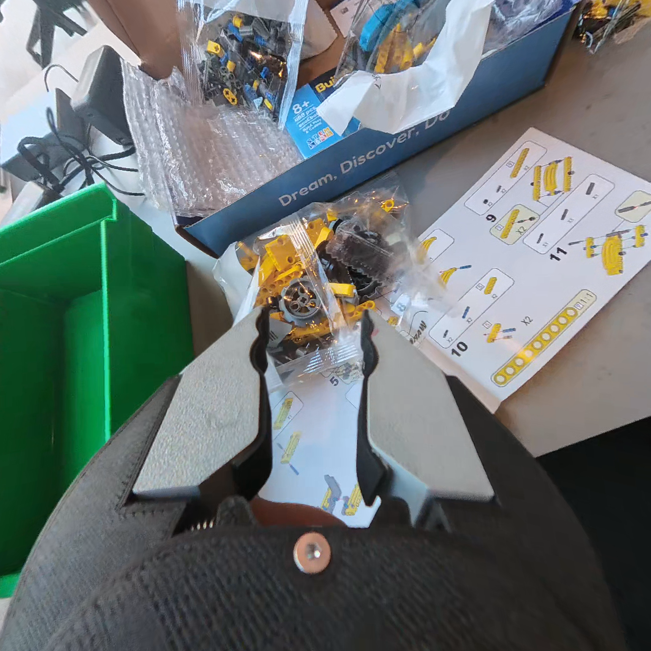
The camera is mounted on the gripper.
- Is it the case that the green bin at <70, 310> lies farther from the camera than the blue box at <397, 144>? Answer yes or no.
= Yes.
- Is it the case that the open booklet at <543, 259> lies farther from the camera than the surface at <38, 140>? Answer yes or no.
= No.
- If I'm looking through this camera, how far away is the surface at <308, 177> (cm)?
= 25.6
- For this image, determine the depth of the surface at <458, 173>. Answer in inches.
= 10.5
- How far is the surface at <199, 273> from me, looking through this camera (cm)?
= 31.6
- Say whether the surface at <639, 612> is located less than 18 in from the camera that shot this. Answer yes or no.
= Yes.
